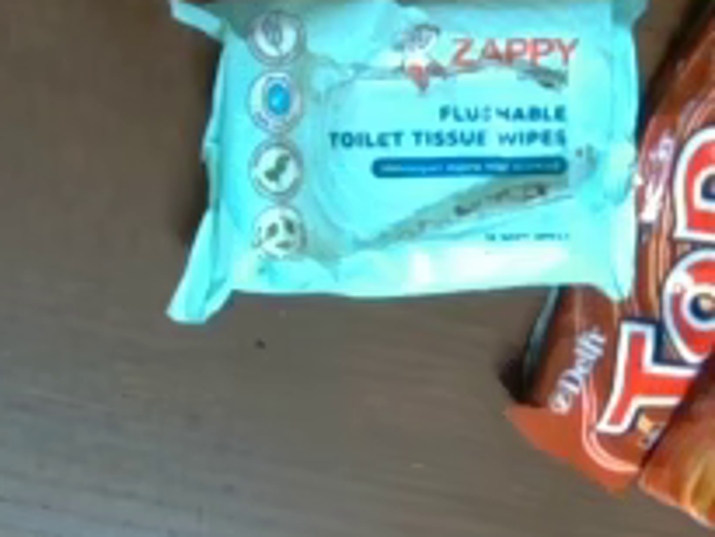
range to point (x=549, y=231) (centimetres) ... 28.7
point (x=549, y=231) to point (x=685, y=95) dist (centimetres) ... 5.4
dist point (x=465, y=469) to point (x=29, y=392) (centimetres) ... 12.2
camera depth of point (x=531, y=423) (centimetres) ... 31.1
